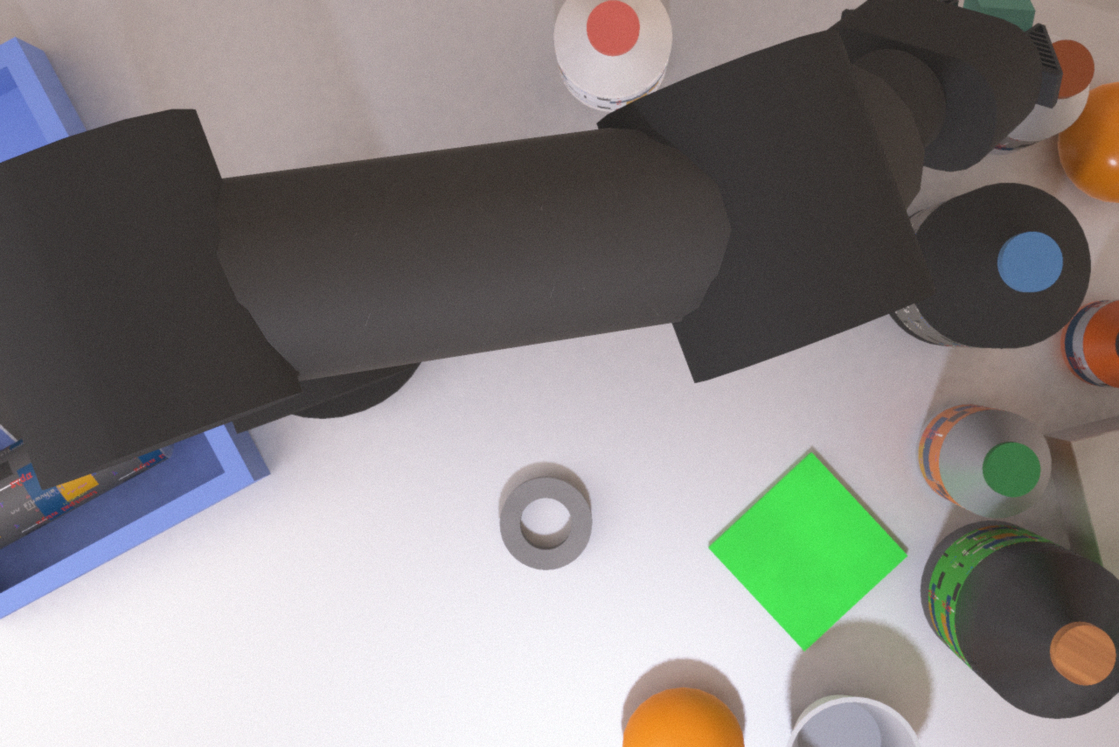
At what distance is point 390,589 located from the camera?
1.576 m

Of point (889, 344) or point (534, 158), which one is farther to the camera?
point (889, 344)

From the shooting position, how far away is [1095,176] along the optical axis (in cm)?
150.8

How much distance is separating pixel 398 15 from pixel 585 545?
349 mm

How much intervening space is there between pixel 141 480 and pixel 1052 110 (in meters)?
0.603

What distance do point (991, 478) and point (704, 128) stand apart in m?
0.474

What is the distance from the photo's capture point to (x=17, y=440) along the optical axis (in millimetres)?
1568

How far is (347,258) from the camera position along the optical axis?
929mm

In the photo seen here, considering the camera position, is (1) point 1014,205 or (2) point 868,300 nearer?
(2) point 868,300

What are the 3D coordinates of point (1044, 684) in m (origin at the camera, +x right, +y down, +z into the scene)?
(0.250, 0.160, 1.301)

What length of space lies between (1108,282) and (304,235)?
77.2 cm

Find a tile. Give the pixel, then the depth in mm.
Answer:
(808,551), 1562 mm

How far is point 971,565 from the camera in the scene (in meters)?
1.425

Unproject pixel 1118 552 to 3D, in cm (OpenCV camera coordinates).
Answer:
(32.6, 10.4, 147.1)

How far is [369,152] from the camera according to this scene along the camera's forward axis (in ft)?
5.157

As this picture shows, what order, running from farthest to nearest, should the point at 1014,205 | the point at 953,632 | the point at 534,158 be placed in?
the point at 953,632
the point at 1014,205
the point at 534,158

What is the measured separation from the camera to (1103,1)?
2.463 m

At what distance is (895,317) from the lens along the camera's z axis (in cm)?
154.3
